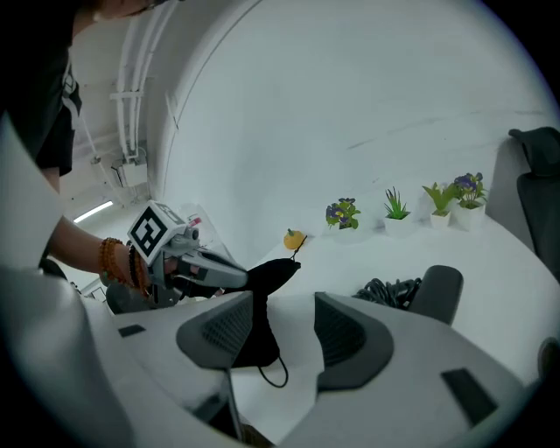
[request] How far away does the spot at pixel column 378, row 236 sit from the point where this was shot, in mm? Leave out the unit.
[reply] 389
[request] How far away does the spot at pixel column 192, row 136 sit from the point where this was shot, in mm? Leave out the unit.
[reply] 877
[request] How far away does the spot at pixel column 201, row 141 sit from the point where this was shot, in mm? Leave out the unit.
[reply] 824
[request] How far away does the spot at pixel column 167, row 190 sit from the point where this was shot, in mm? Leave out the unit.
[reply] 1948
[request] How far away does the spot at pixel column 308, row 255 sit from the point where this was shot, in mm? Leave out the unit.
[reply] 489
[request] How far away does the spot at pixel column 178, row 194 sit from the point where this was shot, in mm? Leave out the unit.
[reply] 1611
